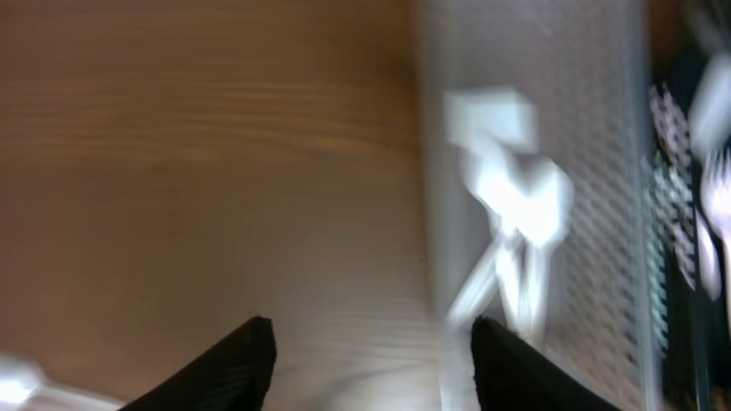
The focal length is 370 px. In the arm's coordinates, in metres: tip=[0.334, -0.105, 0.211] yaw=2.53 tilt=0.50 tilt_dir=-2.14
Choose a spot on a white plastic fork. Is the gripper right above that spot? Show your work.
White plastic fork: at (712, 194)
Where the gripper would land: (373, 257)
Offset right in the image ~ 0.286 m
Offset up in the image ~ 0.056 m
Image right, in the arm's axes = (cos(yaw), sin(yaw)) = (cos(2.53), sin(2.53)) = (-0.819, 0.574)
Image up, in the arm's axes = (-sin(yaw), cos(yaw)) = (-0.574, -0.819)
Move = offset right * image right + offset up * image up = 0.286 * (-0.819, 0.574) + 0.056 * (-0.574, -0.819) = (-0.266, 0.118) m
New position = tip + move = (0.334, -0.105) + (-0.266, 0.118) = (0.068, 0.013) m
Distance to move = sqrt((-0.266)**2 + 0.118**2) = 0.291 m
Lined up (within 0.02 m)? 0.291 >= 0.02, so no
